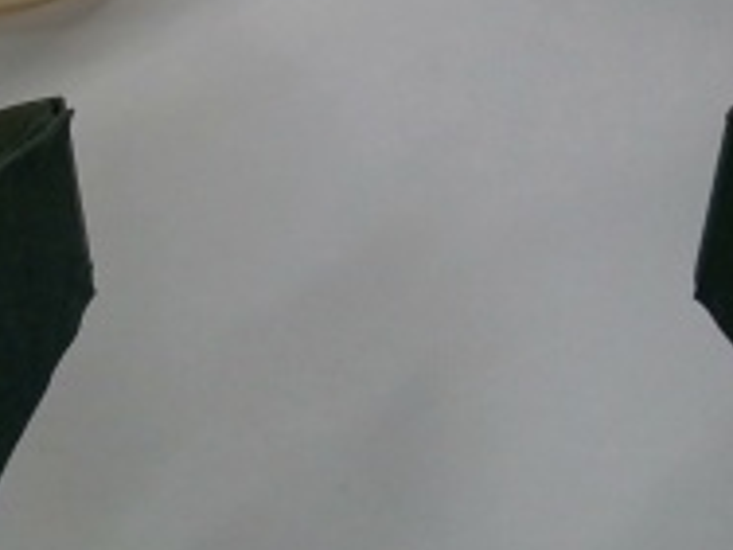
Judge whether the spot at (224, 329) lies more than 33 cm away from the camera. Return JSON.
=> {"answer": false}
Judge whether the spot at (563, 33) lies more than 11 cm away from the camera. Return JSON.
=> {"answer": true}
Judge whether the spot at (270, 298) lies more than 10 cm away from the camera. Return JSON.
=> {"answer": true}
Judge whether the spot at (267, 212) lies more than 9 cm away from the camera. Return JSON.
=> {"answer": true}
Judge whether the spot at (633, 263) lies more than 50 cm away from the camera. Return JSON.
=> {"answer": false}
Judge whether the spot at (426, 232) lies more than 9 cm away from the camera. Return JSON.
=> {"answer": true}
